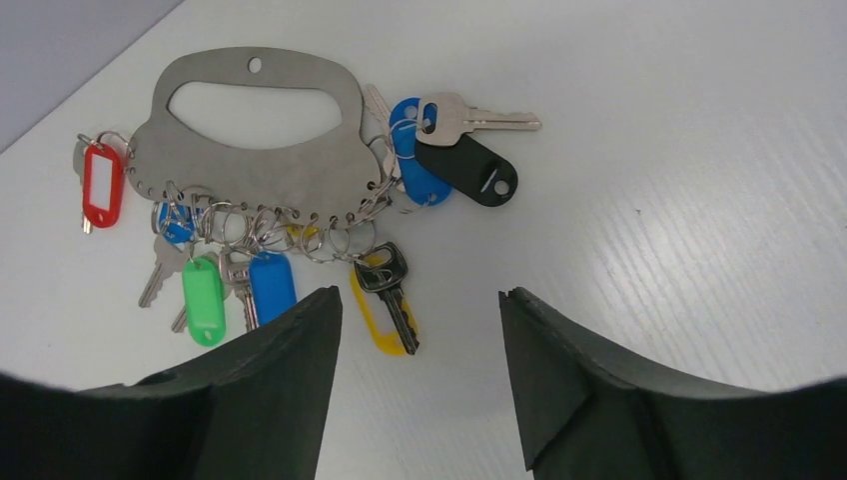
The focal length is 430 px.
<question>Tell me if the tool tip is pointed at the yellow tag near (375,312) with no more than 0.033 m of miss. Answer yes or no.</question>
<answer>no</answer>
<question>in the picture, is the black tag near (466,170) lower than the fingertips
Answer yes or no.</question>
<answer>no</answer>
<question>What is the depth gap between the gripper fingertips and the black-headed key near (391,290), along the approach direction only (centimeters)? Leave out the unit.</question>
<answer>3.0</answer>
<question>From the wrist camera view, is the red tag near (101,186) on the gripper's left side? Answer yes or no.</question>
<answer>yes</answer>
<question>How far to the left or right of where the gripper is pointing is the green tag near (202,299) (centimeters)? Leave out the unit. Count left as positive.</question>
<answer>+11.8</answer>
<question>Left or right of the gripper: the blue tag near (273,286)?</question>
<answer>left</answer>
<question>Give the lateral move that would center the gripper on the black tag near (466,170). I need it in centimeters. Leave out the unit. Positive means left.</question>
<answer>-2.0</answer>
